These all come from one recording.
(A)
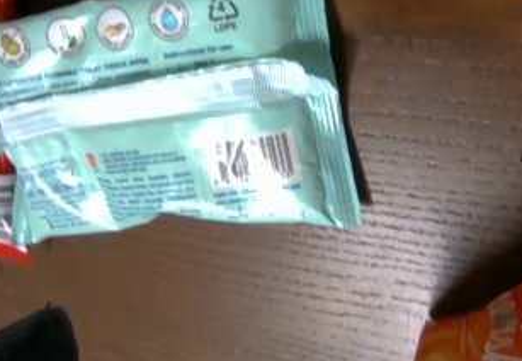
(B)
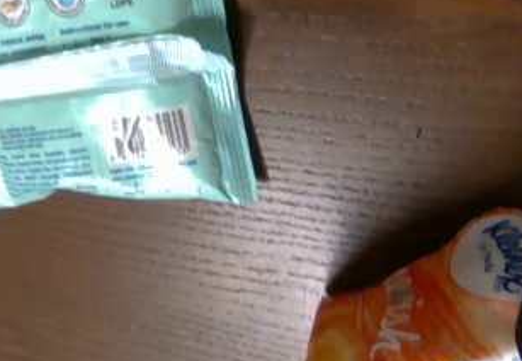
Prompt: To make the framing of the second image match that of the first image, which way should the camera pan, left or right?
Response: left

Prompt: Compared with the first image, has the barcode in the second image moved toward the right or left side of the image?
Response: left

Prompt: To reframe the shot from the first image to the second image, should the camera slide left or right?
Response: right

